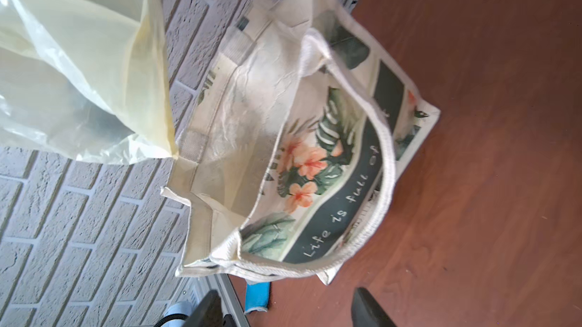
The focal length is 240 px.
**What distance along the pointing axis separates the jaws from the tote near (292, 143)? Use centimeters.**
11.6 cm ahead.

